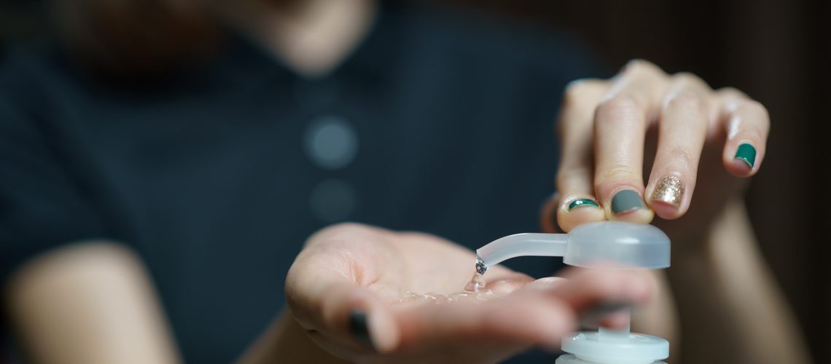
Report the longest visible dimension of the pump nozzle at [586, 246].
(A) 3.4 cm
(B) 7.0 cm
(B)

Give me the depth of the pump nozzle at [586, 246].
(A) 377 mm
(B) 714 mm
(A)

